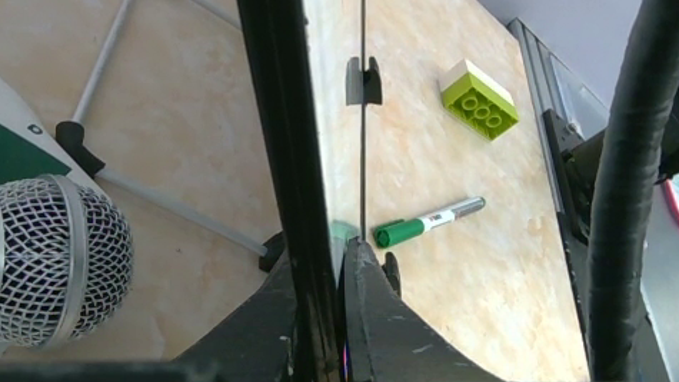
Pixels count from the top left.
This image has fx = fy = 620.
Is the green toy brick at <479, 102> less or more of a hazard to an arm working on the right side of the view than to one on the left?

more

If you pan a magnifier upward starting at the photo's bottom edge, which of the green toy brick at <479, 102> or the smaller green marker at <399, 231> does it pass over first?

the smaller green marker

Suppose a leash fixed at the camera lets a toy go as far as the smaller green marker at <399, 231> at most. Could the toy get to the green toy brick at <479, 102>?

no

